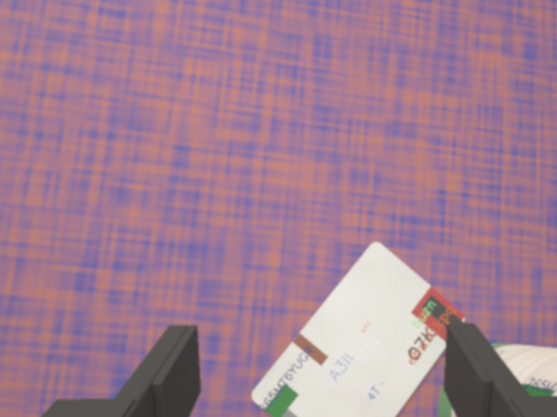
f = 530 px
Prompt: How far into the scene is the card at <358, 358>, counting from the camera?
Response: The depth is 22.2 cm.

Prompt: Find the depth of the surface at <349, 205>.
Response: The depth is 23.6 cm.

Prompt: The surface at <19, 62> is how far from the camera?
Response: Roughly 23.9 cm from the viewpoint.

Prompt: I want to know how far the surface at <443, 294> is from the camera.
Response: It's roughly 23.1 cm from the lens.

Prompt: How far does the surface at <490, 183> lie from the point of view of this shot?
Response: 24.3 cm or so.

